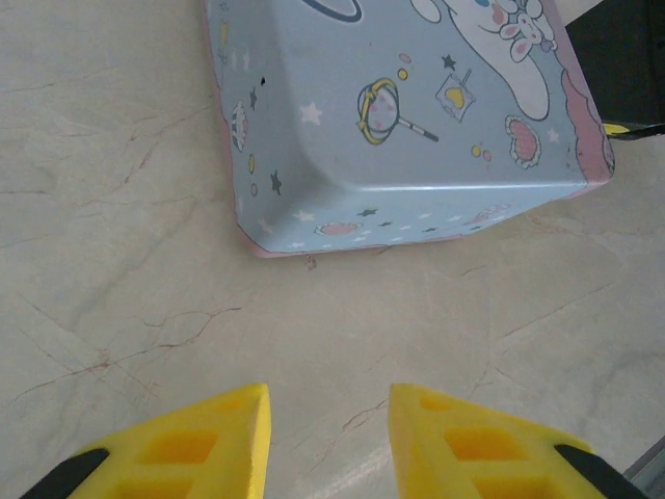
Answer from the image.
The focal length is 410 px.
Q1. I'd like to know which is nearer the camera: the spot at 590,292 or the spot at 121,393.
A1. the spot at 121,393

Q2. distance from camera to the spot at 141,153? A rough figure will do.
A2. about 7 inches

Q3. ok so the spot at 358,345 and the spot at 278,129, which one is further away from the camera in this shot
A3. the spot at 358,345

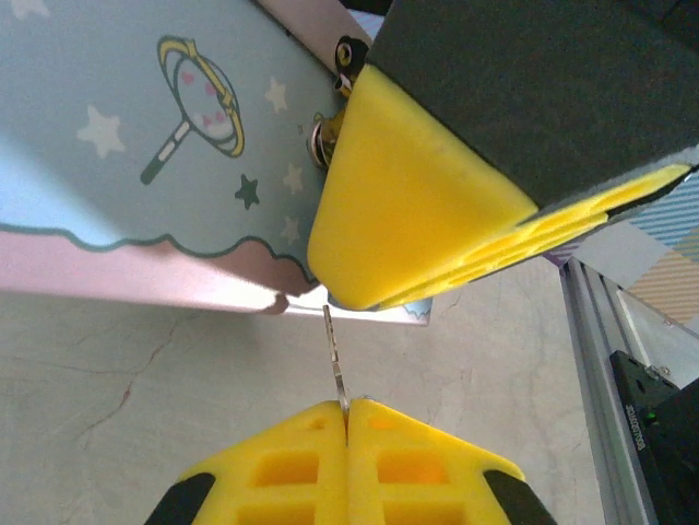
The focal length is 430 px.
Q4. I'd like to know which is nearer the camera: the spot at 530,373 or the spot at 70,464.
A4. the spot at 70,464

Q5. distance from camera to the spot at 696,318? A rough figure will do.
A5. about 22 inches

